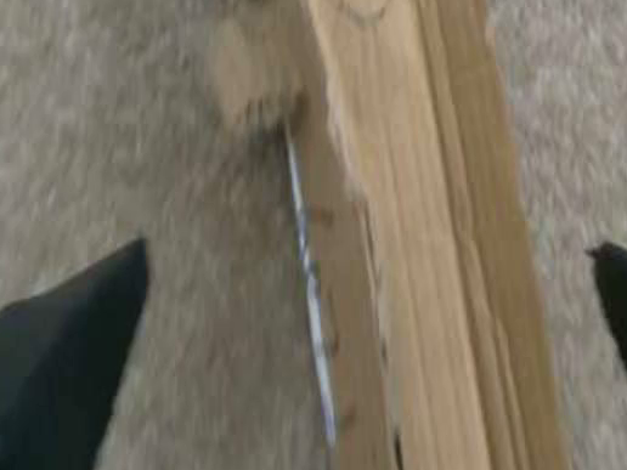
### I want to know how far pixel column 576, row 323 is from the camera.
17.2 centimeters

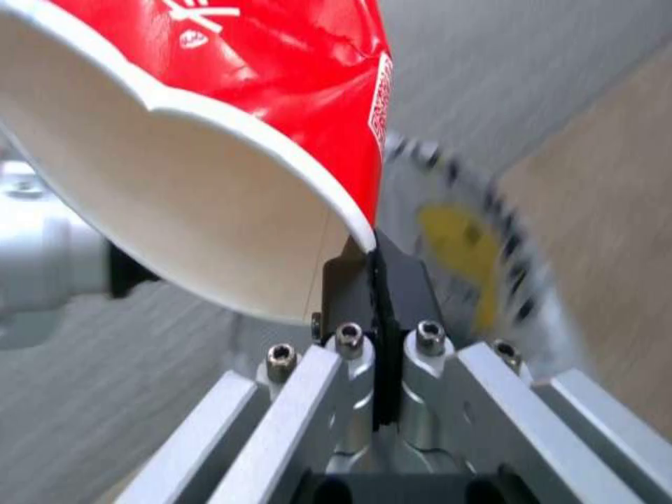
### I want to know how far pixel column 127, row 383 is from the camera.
76.0 centimeters

